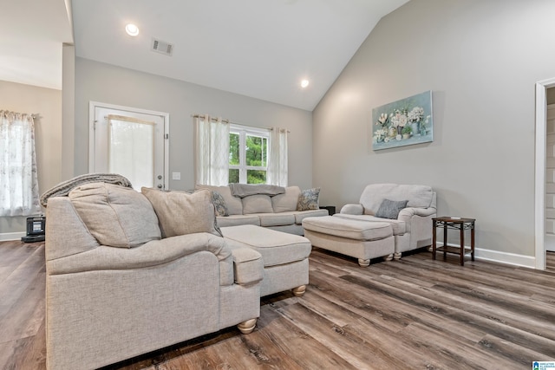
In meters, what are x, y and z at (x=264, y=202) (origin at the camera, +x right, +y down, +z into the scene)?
(-0.23, 0.30, 4.45)

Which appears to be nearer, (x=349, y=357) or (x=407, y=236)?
(x=349, y=357)

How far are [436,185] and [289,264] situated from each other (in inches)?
109

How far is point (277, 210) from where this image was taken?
4.55 meters

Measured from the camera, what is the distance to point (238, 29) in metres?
3.82

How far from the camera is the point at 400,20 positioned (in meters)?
4.07

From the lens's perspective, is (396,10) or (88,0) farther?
(396,10)

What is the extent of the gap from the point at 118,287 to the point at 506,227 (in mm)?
3829

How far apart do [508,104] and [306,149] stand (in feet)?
11.3

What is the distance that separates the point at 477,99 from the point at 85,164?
5225mm

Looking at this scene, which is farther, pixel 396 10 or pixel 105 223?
pixel 396 10

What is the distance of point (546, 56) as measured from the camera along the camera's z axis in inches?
108

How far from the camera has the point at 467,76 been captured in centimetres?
332

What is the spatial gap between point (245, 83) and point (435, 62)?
2994mm

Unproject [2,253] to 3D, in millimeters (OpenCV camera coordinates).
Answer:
(-3579, 891, 3371)

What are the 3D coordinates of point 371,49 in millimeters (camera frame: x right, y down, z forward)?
(1641, -2360, 4523)

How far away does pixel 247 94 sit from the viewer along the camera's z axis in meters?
4.93

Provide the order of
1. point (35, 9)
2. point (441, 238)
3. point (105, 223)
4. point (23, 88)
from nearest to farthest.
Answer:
1. point (105, 223)
2. point (35, 9)
3. point (441, 238)
4. point (23, 88)

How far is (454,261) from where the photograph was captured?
3.10 metres

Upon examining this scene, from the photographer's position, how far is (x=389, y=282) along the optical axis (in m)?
2.38

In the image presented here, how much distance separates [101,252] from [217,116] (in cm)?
382

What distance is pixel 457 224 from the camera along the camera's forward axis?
3.37 meters

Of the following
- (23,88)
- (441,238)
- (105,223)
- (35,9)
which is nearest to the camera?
(105,223)
